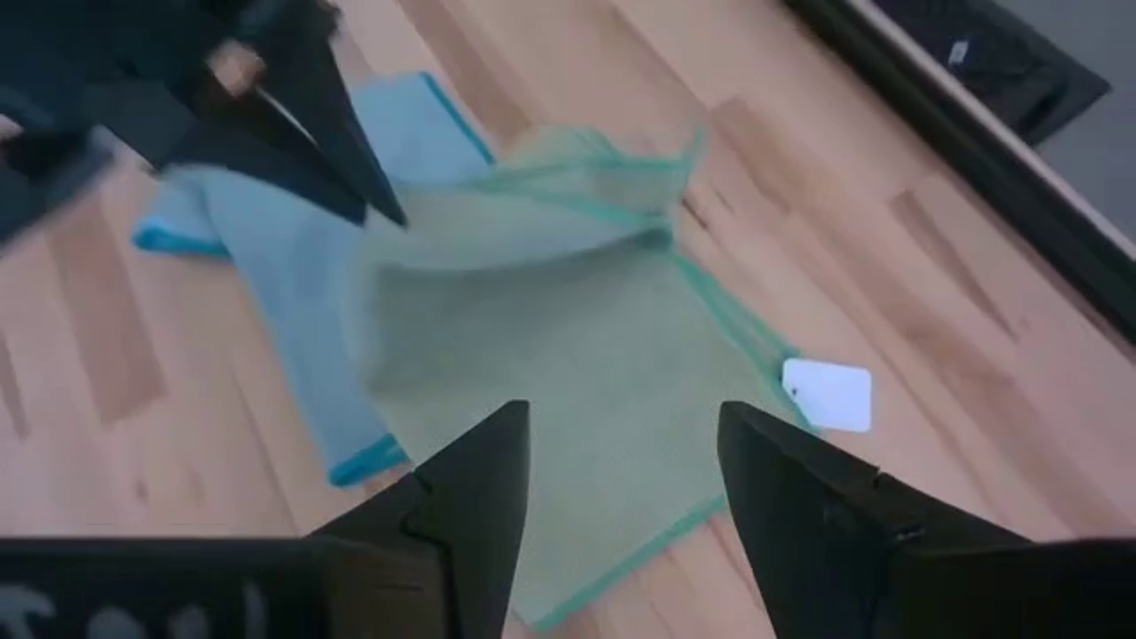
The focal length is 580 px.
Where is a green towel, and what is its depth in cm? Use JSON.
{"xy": [535, 300], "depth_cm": 35.5}
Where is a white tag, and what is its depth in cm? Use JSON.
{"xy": [826, 387], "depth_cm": 31.9}
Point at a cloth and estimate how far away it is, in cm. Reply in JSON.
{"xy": [222, 215], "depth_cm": 39.6}
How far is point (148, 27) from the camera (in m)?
0.155
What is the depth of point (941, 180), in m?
0.349
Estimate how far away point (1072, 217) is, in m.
0.317
